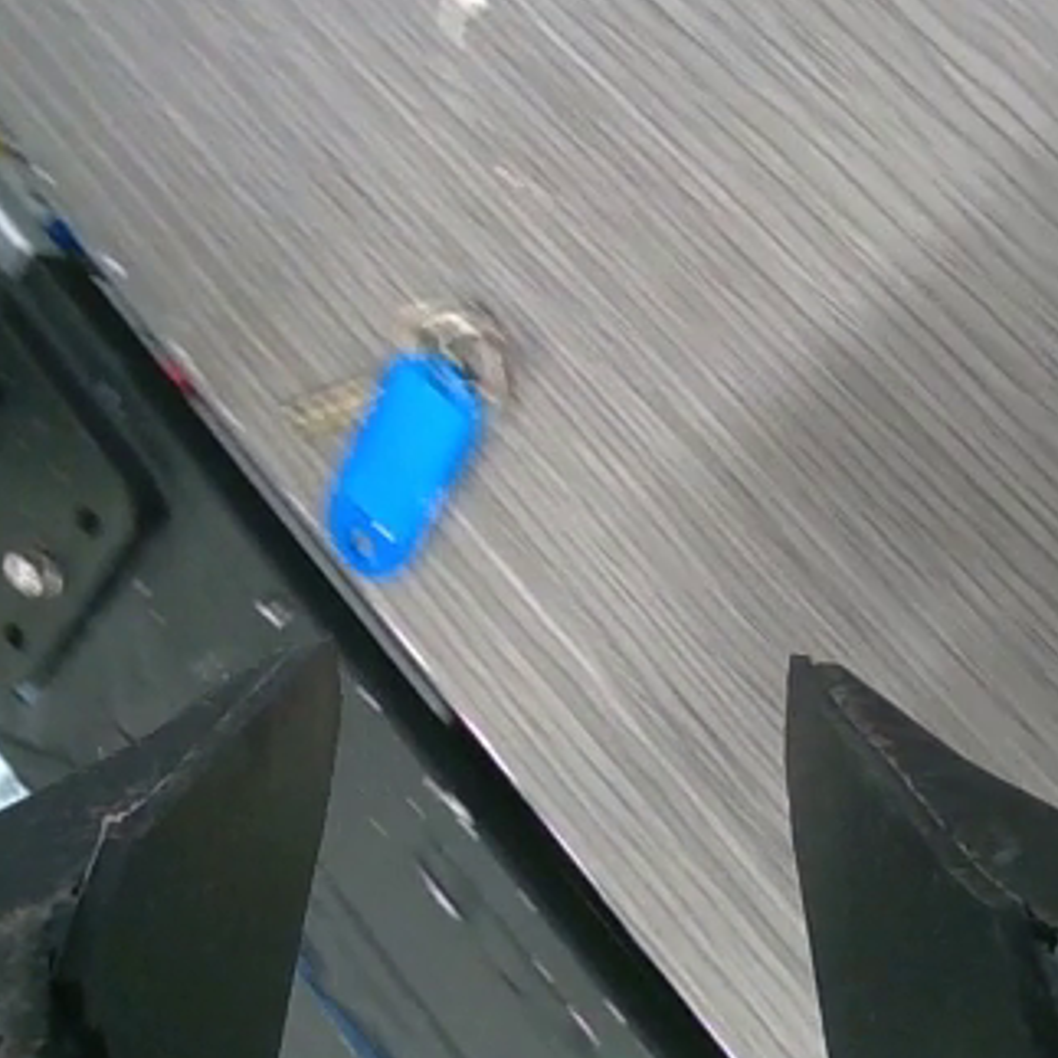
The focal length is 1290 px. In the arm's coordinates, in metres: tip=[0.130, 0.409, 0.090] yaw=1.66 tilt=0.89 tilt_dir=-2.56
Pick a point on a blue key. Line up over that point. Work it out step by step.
Blue key: at (424, 424)
Spot straight below the gripper: (787, 601)
Gap right in the picture ≈ -0.068 m
Gap up in the picture ≈ 0.028 m
Picture right, in the arm's axes = (cos(yaw), sin(yaw)) = (cos(1.66), sin(1.66)) = (-0.089, 0.996)
Picture up, in the arm's axes = (-sin(yaw), cos(yaw)) = (-0.996, -0.089)
Move = gap right · picture right + gap up · picture up = -0.068 · (-0.089, 0.996) + 0.028 · (-0.996, -0.089) = (-0.022, -0.070) m
Target = tip + move = (0.130, 0.409) + (-0.022, -0.070) = (0.108, 0.339) m
Length of the move = √((-0.022)² + (-0.070)²) = 0.073 m
Lined up before moving (within 0.02 m)? 0.073 ≥ 0.02, so no
